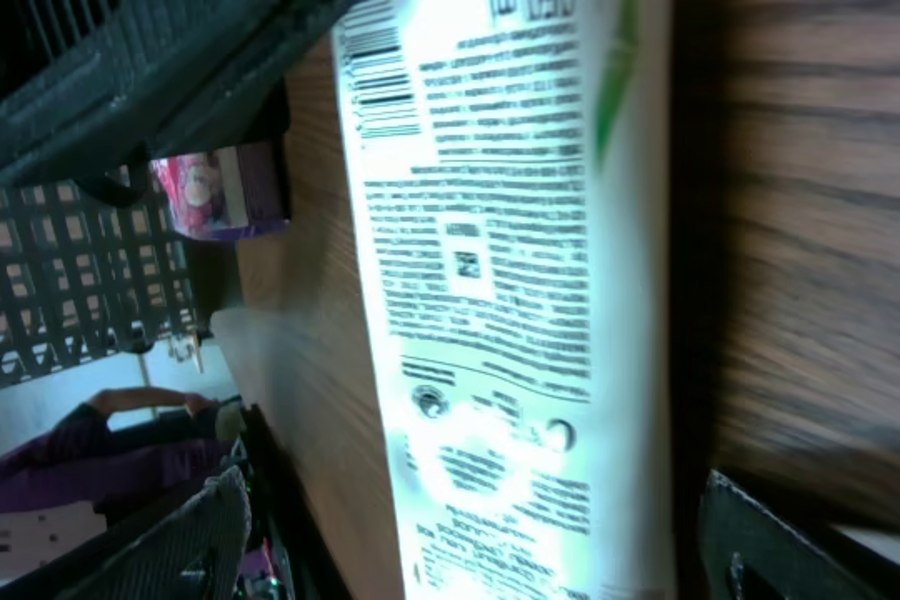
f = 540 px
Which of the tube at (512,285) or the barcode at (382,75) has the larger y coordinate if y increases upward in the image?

The barcode

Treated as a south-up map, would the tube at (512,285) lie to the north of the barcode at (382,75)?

Yes

